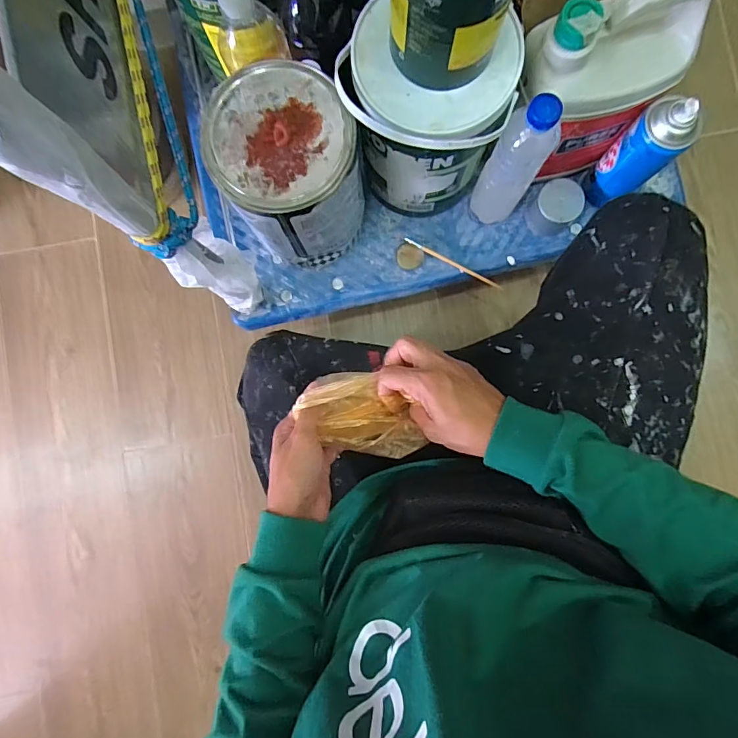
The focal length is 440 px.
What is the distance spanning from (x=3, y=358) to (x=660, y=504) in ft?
3.378

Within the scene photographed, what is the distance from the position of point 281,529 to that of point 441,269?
1.390ft

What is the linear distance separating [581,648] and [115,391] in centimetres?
79.4

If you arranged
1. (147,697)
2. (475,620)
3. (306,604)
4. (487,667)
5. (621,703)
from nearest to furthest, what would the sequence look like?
(621,703) < (487,667) < (475,620) < (306,604) < (147,697)

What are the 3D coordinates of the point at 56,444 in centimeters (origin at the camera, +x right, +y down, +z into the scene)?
(-56.1, 13.5, 78.6)

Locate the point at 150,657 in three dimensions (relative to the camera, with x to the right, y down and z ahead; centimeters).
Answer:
(-37.7, 49.9, 75.9)

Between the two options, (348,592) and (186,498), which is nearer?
(348,592)

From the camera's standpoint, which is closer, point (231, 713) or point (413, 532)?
point (231, 713)

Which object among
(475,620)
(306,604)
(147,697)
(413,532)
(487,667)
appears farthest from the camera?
(147,697)

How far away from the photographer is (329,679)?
0.320 m

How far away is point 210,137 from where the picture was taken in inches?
17.74

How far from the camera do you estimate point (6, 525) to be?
778 mm

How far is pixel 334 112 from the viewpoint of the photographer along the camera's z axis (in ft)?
1.467

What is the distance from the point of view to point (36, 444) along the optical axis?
788 mm

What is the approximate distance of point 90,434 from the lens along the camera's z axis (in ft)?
2.578

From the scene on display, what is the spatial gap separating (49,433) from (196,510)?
30.4 cm

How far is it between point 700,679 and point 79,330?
0.945 metres

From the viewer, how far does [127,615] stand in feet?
2.496

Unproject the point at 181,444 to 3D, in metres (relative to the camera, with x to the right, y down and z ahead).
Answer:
(-0.337, 0.136, 0.786)

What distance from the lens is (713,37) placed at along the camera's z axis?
31.24 inches

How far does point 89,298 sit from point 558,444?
0.831 m

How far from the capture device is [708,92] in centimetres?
80.1
